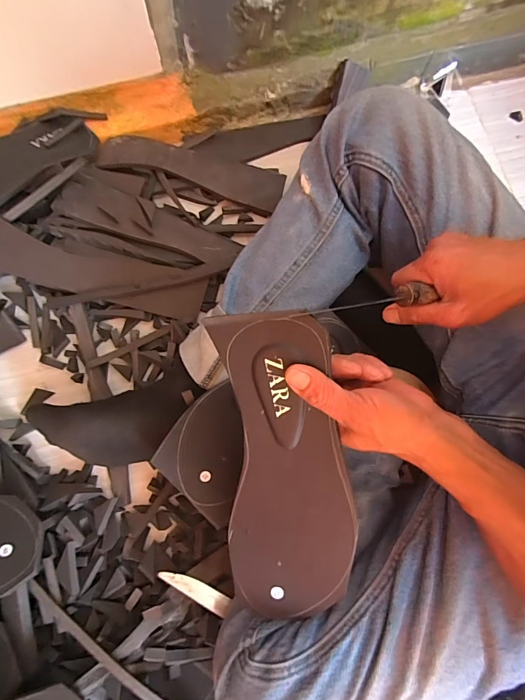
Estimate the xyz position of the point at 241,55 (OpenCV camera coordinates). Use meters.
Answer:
(-0.029, -0.412, 0.547)

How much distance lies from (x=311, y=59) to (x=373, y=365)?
513 mm

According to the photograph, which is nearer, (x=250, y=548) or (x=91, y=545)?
(x=250, y=548)

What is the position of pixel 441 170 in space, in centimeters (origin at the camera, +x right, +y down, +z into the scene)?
(17.0, -16.9, 35.9)

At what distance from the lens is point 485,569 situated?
314mm

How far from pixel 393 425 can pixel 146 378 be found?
328mm

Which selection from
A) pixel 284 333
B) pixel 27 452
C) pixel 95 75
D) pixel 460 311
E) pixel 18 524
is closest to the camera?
pixel 284 333

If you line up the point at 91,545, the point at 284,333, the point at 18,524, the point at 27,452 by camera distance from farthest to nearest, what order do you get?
the point at 27,452, the point at 91,545, the point at 18,524, the point at 284,333

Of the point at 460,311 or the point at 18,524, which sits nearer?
the point at 460,311

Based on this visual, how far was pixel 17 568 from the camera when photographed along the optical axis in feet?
1.174

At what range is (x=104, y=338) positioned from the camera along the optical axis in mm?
496

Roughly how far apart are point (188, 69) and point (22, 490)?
1.919 feet

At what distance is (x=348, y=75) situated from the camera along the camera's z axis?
0.551 meters

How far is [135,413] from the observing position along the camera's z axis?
16.02 inches

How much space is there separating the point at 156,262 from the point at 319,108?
0.353 meters

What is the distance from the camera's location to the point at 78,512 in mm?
428

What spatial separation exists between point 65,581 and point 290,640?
0.820 ft

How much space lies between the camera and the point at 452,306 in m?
0.301

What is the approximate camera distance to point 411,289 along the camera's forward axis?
0.998 ft

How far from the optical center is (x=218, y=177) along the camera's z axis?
53.6 cm

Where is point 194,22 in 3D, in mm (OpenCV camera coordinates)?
(-85, -412, 495)

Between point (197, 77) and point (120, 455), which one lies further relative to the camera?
point (197, 77)

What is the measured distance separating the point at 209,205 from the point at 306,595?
48.8cm
